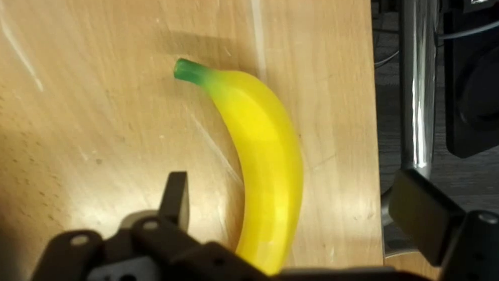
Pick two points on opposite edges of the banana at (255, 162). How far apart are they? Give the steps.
Physical size ≈ 12.5 cm
Opposite edges: (223, 70), (287, 254)
Apparent size = √((287 - 223)² + (254 - 70)²) = 195 px
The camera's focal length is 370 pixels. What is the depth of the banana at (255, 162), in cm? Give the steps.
Depth = focal length × physical size / apparent size = 370 × 12.5 / 195 = 23.7 cm
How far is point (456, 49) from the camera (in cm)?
42.2
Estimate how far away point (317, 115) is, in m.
0.233
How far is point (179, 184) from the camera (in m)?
0.140
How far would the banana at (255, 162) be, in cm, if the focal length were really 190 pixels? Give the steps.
Depth = focal length × physical size / apparent size = 190 × 12.5 / 195 = 12.2 cm
